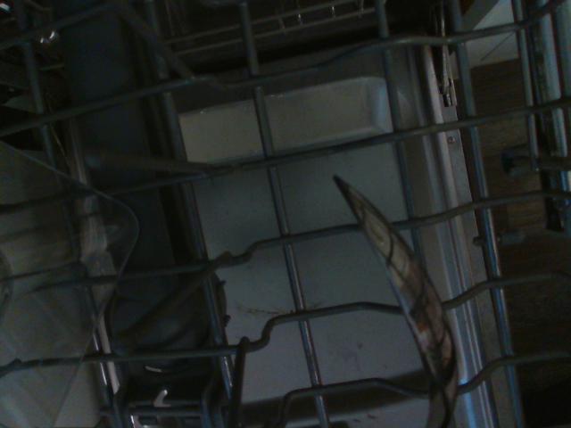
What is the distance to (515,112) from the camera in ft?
0.715

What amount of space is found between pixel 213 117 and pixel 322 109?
11.2 cm

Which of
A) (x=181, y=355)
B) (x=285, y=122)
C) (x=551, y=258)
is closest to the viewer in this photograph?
(x=181, y=355)

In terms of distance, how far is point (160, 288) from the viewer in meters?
0.214

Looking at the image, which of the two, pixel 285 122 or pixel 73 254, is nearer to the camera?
pixel 73 254

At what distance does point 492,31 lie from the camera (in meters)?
0.213

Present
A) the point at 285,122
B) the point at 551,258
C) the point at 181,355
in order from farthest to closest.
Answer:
the point at 551,258, the point at 285,122, the point at 181,355

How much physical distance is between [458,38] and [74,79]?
14.7cm

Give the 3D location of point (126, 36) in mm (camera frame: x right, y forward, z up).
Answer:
(-59, 201, 64)

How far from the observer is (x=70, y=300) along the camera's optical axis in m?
0.207

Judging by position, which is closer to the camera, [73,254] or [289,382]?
[73,254]

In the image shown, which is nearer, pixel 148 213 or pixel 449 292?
pixel 148 213

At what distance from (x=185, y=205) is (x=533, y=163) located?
0.148m

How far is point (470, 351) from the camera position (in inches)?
22.85

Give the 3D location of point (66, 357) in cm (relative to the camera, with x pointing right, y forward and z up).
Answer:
(-8.5, 21.0, -5.7)

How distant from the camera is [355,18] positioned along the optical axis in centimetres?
50.9

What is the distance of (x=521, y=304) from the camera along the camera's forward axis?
912 millimetres

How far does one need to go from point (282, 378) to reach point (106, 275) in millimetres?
413

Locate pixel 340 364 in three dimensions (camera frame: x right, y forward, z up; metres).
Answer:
(0.059, 0.596, -0.171)

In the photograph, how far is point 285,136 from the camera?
556 millimetres

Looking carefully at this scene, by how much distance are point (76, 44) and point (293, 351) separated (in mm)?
443

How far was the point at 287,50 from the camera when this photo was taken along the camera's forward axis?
0.540m

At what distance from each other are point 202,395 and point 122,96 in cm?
11.6
